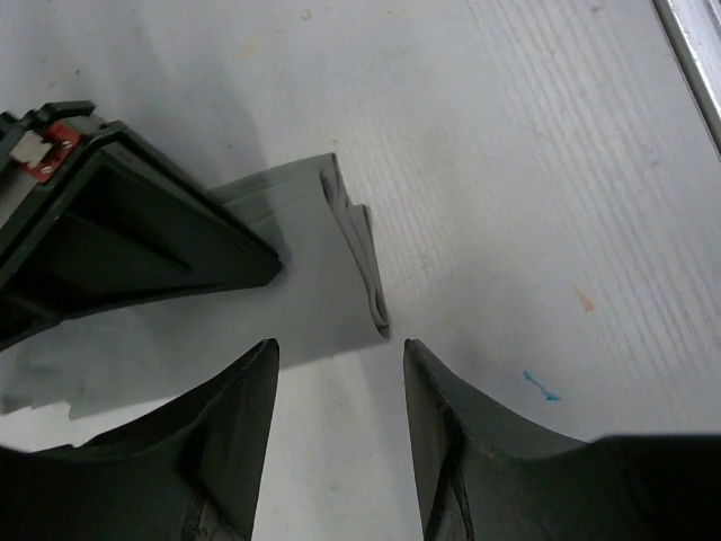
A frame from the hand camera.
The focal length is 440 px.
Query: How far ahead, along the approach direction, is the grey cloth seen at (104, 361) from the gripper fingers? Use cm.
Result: Around 5 centimeters
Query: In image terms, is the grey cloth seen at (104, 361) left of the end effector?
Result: Yes
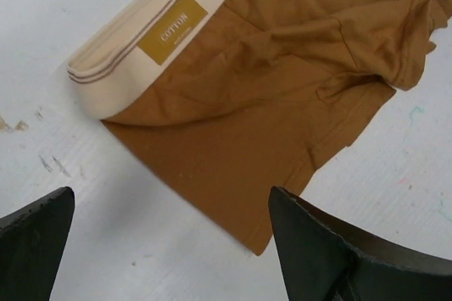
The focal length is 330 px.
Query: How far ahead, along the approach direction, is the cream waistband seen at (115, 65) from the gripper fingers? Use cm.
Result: Around 13 centimeters
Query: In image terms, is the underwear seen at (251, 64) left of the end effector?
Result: No
